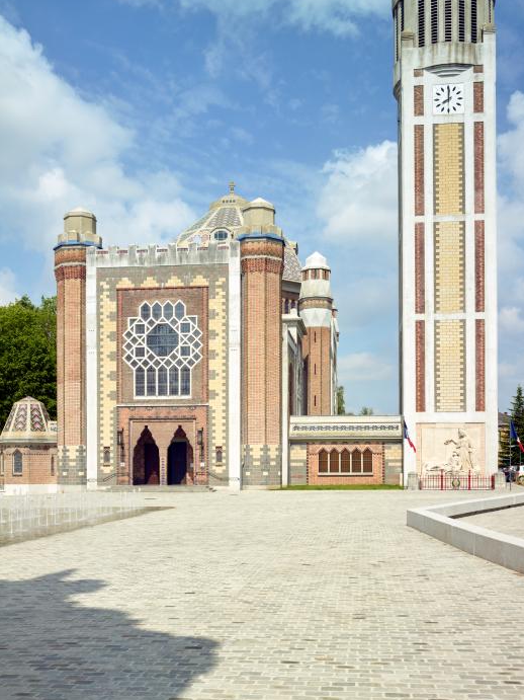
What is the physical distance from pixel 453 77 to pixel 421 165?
673cm

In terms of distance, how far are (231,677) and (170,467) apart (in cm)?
4974

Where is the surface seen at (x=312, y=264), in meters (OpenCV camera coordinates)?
(4.70, -7.99, 78.07)

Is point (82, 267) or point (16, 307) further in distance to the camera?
point (16, 307)

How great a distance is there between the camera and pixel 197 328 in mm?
53936

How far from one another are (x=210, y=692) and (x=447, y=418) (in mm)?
49527

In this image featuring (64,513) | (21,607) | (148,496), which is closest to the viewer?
(21,607)

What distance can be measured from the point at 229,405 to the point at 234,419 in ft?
3.12

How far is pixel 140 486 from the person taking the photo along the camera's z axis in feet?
173

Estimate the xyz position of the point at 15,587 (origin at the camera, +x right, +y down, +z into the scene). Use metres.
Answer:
(-4.13, 3.96, 14.13)

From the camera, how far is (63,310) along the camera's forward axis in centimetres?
5509

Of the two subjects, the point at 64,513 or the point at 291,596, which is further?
the point at 64,513

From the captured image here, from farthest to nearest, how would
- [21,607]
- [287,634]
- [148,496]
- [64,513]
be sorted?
[148,496] > [64,513] > [21,607] > [287,634]

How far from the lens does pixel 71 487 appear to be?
175 feet

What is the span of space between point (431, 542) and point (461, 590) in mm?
7571

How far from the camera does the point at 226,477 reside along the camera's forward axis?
5227cm

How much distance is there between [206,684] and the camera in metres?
8.20

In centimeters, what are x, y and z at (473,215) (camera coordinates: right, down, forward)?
(1449, -921, 5681)

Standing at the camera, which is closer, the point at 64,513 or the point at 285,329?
the point at 64,513

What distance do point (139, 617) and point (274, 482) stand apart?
41020 millimetres

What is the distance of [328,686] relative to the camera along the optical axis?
8.13 m

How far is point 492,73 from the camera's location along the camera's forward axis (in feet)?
189

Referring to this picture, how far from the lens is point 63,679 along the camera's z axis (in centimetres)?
840
